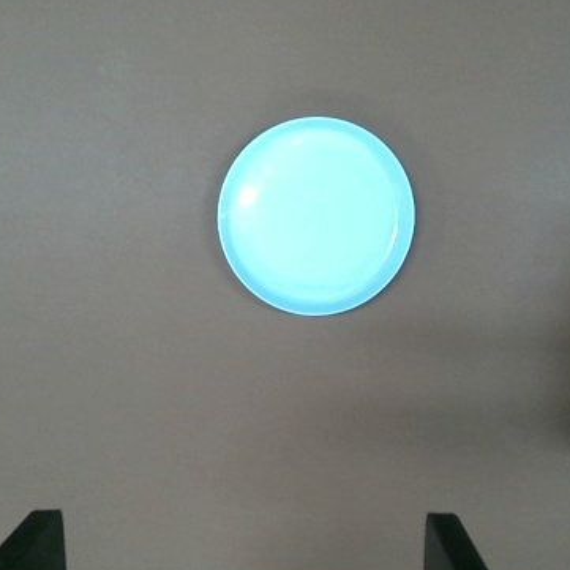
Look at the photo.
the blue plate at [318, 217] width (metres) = 0.187
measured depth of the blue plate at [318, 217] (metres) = 0.591
